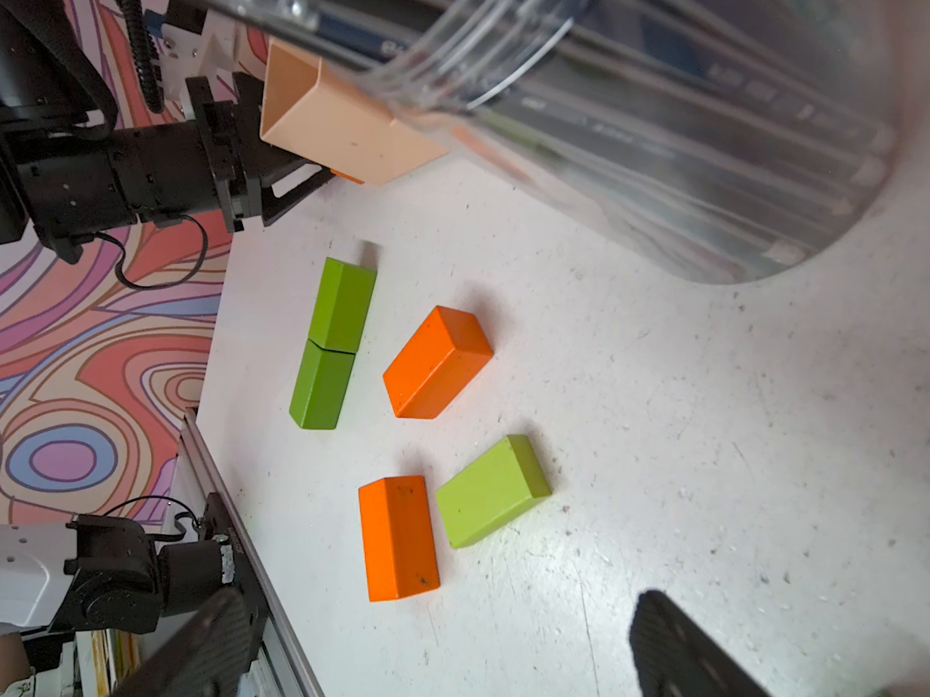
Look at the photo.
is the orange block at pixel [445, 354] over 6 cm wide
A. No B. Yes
A. No
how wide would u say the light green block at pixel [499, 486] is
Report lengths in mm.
31 mm
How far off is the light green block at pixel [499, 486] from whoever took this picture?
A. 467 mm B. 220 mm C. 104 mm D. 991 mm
B. 220 mm
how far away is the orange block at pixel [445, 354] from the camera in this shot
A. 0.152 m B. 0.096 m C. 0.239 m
C. 0.239 m
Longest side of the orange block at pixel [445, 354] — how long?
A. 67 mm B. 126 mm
A. 67 mm
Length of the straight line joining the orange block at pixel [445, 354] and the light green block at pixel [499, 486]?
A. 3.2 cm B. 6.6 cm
B. 6.6 cm
